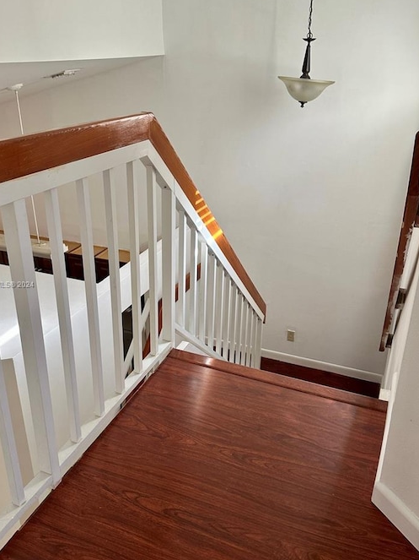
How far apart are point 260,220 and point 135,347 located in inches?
109

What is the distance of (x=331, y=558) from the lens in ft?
3.65

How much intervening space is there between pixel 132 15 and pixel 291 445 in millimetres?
3039

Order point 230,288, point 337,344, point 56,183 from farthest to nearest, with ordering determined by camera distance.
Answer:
point 337,344
point 230,288
point 56,183

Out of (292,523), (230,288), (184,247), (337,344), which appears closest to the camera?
(292,523)

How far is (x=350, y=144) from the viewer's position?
3655 millimetres

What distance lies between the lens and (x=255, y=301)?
3.04 metres

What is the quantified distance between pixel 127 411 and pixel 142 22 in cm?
297

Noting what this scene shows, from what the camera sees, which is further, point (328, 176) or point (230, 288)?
point (328, 176)

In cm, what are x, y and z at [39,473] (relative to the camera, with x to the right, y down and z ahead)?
(-41, 47, 117)

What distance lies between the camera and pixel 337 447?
1.44 m

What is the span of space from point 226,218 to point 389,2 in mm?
1903

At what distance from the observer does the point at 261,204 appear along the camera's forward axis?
4.08 metres

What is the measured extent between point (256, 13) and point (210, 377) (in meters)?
2.89

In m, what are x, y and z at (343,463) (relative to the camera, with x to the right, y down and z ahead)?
(0.38, 0.51, 1.38)

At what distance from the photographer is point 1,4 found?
2135mm

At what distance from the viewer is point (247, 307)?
2.94 m

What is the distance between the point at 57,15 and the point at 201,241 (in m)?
1.52

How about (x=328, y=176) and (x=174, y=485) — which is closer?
(x=174, y=485)

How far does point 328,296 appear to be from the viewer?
4209mm

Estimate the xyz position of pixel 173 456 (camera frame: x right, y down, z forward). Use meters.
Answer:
(-0.10, 0.50, 1.37)

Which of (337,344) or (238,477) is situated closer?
(238,477)

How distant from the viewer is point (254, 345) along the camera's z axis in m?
3.38
